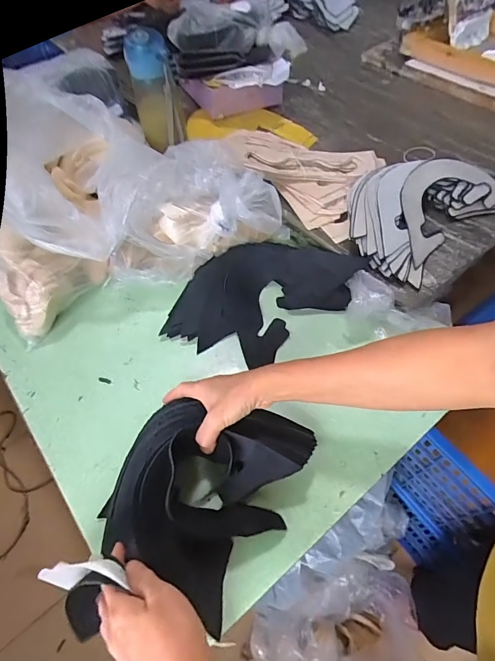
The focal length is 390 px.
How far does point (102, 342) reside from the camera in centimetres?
57.3

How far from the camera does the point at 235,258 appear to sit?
613mm

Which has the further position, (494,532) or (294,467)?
(494,532)

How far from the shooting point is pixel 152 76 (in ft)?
1.946

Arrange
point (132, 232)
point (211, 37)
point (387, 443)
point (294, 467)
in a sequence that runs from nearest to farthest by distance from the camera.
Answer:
point (294, 467) < point (387, 443) < point (132, 232) < point (211, 37)

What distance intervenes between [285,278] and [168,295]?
18.4 cm

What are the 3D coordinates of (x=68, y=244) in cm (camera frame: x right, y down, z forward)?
(-25.1, -12.0, 54.3)

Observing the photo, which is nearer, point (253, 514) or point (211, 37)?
point (253, 514)

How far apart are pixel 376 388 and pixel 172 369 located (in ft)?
0.955

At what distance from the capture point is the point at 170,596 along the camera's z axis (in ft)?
1.012

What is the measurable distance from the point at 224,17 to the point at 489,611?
36.61 inches

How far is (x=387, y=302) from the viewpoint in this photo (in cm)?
53.4

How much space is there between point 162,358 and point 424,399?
0.352 m

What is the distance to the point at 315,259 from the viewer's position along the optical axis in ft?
1.937

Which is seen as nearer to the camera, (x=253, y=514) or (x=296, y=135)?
(x=253, y=514)

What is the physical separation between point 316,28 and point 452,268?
825 millimetres

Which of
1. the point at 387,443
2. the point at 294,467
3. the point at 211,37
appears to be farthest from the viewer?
the point at 211,37

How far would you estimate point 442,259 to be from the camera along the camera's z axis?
1.874ft

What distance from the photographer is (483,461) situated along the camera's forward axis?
93.7 cm

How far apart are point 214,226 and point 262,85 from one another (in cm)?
35.3

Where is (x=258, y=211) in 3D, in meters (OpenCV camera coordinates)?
(0.015, -0.165, 0.535)

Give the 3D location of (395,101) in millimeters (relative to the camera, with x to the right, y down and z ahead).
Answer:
(326, -503, 850)

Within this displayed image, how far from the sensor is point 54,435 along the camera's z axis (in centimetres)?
50.9
